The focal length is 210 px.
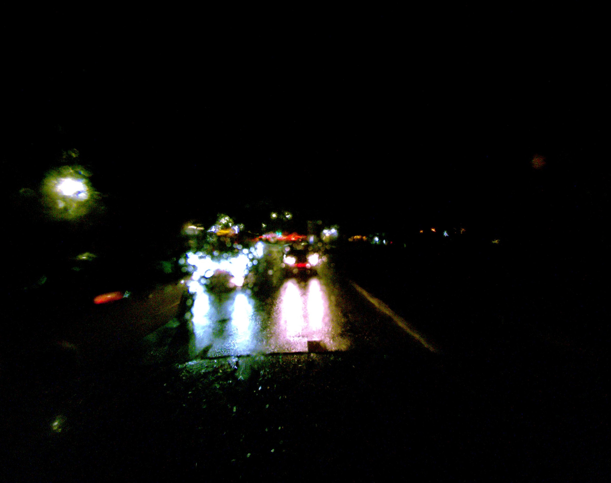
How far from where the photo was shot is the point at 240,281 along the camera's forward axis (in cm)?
836

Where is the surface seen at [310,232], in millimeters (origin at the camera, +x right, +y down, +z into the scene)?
(801, -2257, 41874)

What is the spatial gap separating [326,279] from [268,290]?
2.67 metres

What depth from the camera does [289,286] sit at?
808cm

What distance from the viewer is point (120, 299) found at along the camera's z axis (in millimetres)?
2578

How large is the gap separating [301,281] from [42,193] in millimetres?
12445

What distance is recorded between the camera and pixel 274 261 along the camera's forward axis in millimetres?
18284

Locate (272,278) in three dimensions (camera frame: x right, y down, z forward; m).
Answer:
(-1.64, 1.63, 10.16)

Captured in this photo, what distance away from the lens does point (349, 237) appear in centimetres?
7391

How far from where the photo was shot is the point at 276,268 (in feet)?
44.4

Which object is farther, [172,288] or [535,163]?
[172,288]

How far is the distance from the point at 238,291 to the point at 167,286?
4.04 m

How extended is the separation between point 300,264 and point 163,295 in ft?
23.7

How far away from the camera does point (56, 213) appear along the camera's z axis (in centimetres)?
1031

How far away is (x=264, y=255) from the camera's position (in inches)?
988

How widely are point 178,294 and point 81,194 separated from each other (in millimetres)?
12764

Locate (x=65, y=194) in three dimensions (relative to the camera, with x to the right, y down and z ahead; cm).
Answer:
(-1198, -245, 1068)

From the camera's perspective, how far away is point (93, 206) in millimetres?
12180

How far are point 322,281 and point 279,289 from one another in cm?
205

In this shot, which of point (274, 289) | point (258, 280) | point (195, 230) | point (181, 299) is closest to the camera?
point (181, 299)

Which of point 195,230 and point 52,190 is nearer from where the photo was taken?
point 52,190

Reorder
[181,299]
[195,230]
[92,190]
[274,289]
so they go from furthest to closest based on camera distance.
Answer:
1. [195,230]
2. [92,190]
3. [274,289]
4. [181,299]

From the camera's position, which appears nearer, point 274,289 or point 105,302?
point 105,302
